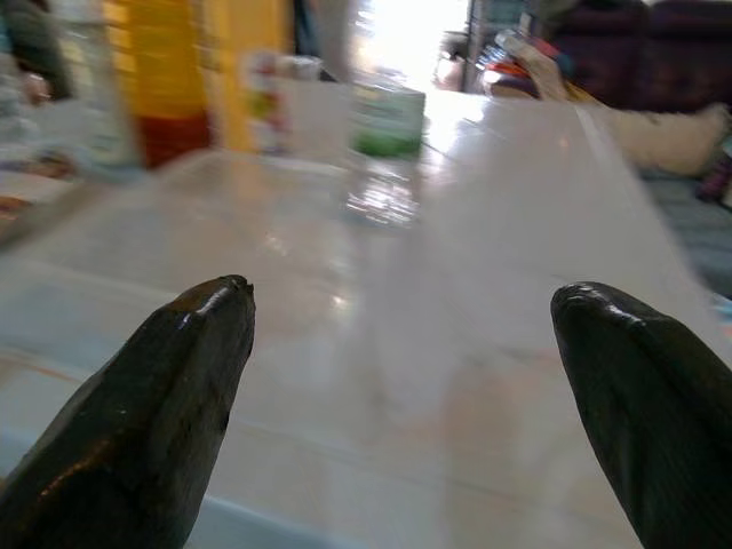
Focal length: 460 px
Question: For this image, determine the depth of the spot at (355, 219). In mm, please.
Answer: 319

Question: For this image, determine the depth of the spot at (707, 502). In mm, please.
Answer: 60

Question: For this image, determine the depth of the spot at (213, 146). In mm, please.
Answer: 395

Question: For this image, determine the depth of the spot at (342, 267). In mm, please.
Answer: 269

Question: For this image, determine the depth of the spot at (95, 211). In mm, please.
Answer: 328

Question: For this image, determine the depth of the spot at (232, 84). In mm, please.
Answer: 329

